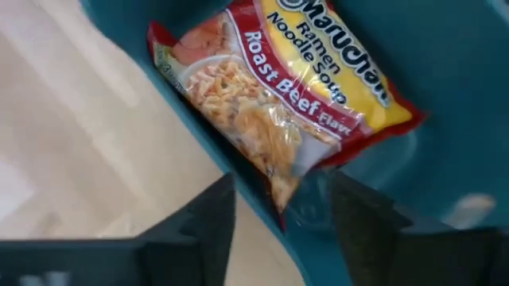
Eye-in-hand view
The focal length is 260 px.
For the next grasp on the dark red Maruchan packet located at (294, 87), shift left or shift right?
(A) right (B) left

(A) right

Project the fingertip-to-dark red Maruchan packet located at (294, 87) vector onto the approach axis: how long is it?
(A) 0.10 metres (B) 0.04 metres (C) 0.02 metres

(B) 0.04 metres

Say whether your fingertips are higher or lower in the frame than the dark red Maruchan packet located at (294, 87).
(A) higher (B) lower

(B) lower

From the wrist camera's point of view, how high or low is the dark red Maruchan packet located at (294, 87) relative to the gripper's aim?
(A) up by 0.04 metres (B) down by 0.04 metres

(A) up by 0.04 metres

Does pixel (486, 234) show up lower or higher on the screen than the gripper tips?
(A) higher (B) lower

(B) lower

